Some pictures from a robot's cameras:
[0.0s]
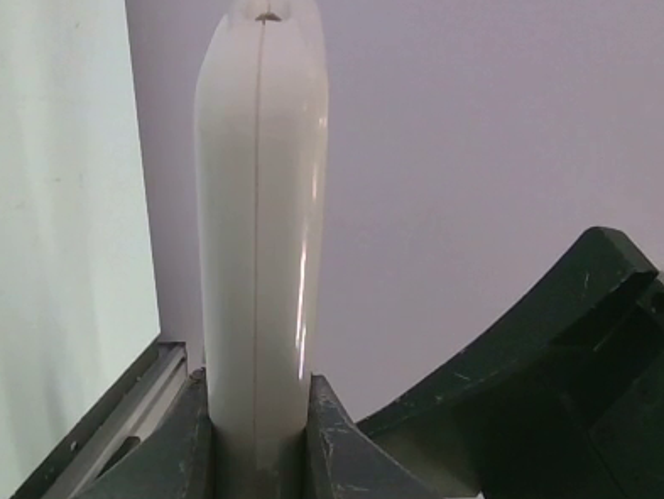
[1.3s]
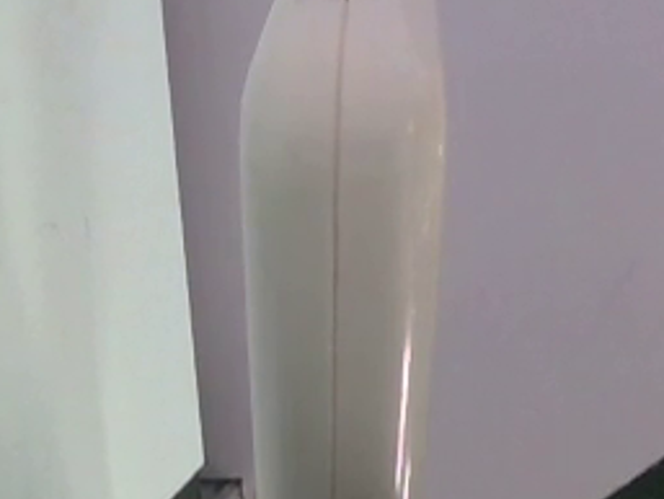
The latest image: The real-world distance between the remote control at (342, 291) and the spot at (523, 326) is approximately 63.1 centimeters.
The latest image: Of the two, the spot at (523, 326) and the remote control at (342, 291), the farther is the spot at (523, 326).
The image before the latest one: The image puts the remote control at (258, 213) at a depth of 9.4 centimeters.
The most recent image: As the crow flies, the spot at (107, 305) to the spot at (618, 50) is 37.7 centimeters.
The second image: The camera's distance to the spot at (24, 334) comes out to 44.8 centimeters.
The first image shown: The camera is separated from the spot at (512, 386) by 20.0 centimeters.
